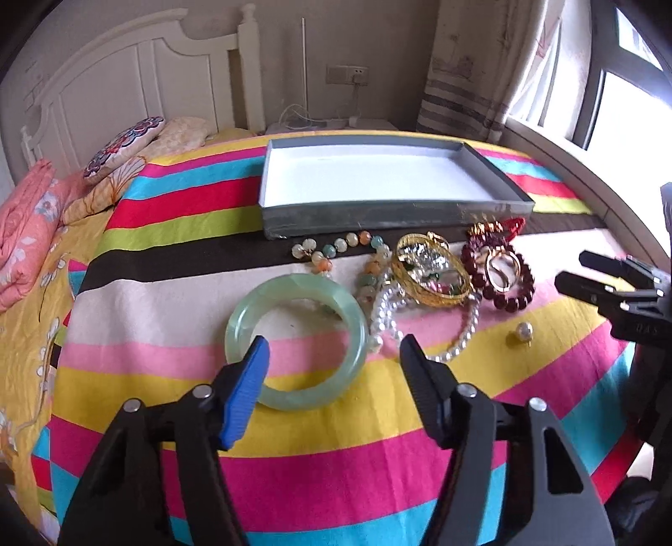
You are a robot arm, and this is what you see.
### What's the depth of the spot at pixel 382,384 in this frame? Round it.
Approximately 5 inches

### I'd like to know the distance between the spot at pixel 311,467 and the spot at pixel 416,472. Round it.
Approximately 2 inches

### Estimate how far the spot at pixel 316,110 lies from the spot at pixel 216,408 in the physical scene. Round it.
Approximately 45 inches

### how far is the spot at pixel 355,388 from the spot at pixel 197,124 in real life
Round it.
Approximately 42 inches

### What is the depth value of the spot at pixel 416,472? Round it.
Approximately 4 inches

